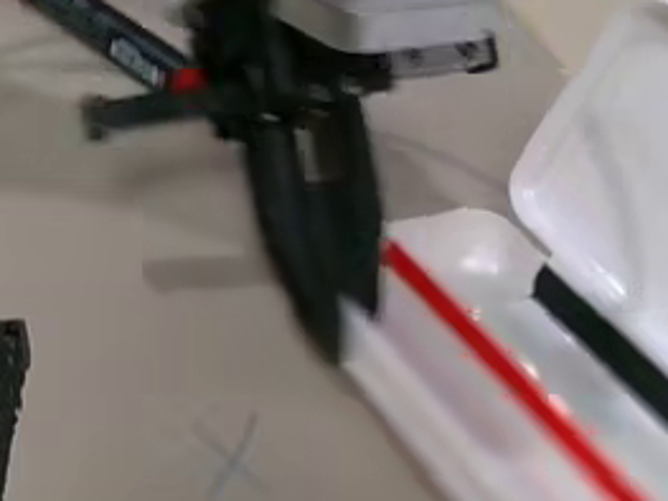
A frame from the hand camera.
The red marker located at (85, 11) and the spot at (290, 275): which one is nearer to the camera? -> The spot at (290, 275)
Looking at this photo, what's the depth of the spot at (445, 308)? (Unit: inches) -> 12.7 in
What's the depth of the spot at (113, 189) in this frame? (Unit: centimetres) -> 34.8 cm
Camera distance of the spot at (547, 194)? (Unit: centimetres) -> 37.9 cm
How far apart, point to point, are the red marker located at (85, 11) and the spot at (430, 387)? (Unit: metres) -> 0.220 m
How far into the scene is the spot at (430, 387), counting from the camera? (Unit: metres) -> 0.299 m
